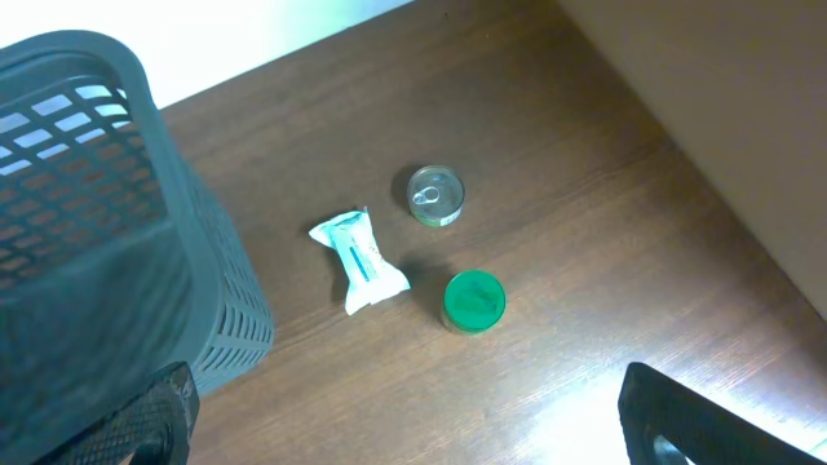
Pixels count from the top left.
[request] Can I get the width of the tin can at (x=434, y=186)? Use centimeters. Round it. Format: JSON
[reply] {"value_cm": 7}
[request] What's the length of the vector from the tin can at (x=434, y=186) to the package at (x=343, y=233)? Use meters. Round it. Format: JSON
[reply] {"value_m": 0.13}
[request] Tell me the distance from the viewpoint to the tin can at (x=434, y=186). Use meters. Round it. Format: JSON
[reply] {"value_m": 0.55}
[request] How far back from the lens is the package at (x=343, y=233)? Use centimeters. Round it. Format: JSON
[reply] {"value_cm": 52}
